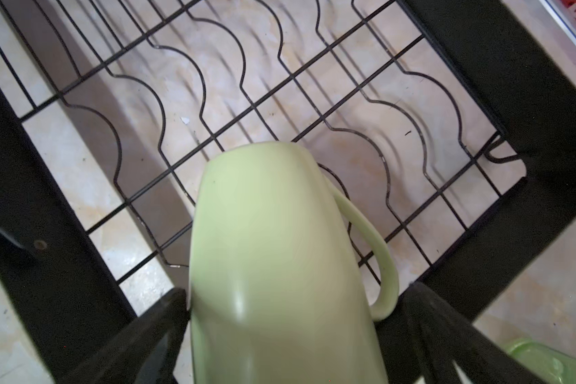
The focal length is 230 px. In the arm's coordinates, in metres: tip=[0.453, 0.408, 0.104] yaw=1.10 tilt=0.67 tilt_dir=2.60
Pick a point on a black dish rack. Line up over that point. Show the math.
Black dish rack: pixel (552, 140)
Spot straight below the gripper: (295, 306)
Gap right in the picture: about 0.173 m
Gap up in the picture: about 0.085 m
Picture right, in the arm's axes = (cos(yaw), sin(yaw)) = (cos(1.10), sin(1.10)) = (0.454, 0.891)
Picture up, in the arm's axes = (-sin(yaw), cos(yaw)) = (-0.891, 0.454)
Move = gap right * picture right + gap up * picture up = 0.173 * (0.454, 0.891) + 0.085 * (-0.891, 0.454) = (0.003, 0.193) m
Goal = tip + move = (0.453, 0.408) + (0.003, 0.193) = (0.456, 0.601) m
Distance to move = sqrt(0.003^2 + 0.193^2) = 0.193 m
Lined up to begin with (within 0.02 m)? 0.193 >= 0.02, so no
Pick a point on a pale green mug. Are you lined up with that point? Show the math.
Pale green mug: pixel (261, 211)
Spot straight below the gripper: (295, 306)
Gap right in the picture: about -0.015 m
Gap up in the picture: about 0.035 m
Picture right, in the arm's axes = (cos(yaw), sin(yaw)) = (cos(1.10), sin(1.10)) = (0.454, 0.891)
Picture up, in the arm's axes = (-sin(yaw), cos(yaw)) = (-0.891, 0.454)
Move = gap right * picture right + gap up * picture up = -0.015 * (0.454, 0.891) + 0.035 * (-0.891, 0.454) = (-0.038, 0.003) m
Goal = tip + move = (0.453, 0.408) + (-0.038, 0.003) = (0.415, 0.411) m
Distance to move = sqrt((-0.038)^2 + 0.003^2) = 0.038 m
Lined up (within 0.02 m)? 0.038 >= 0.02, so no
